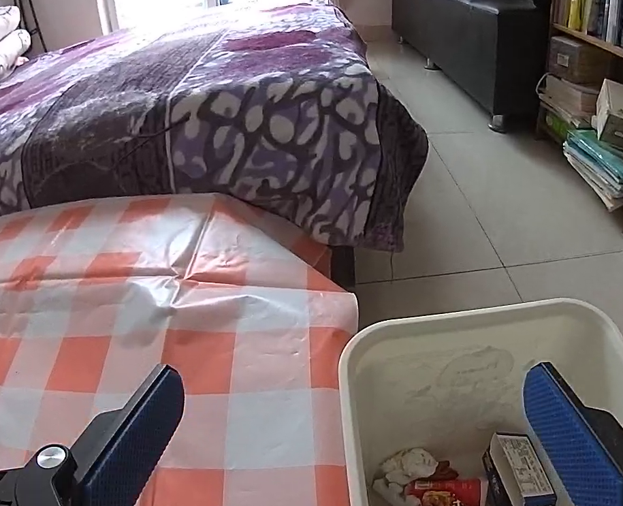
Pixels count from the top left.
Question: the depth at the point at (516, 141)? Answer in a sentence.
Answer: I'd say 108.2 centimeters.

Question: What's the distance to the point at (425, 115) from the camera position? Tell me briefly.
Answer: Approximately 126.3 centimeters.

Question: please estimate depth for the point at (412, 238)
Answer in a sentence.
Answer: The camera is 78.5 centimeters from the point at (412, 238).

